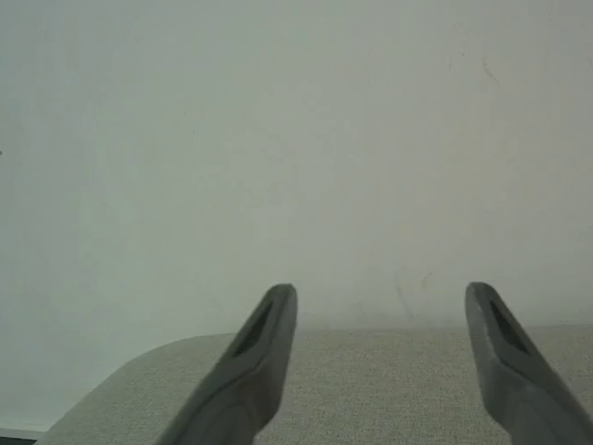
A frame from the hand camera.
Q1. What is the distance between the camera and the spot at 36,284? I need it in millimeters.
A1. 725 millimeters

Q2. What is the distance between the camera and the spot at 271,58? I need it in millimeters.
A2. 460 millimeters

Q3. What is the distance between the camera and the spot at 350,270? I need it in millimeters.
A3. 534 millimeters

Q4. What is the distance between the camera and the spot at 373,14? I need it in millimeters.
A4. 405 millimeters

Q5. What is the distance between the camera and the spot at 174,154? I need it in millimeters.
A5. 549 millimeters

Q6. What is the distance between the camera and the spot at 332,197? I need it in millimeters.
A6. 501 millimeters

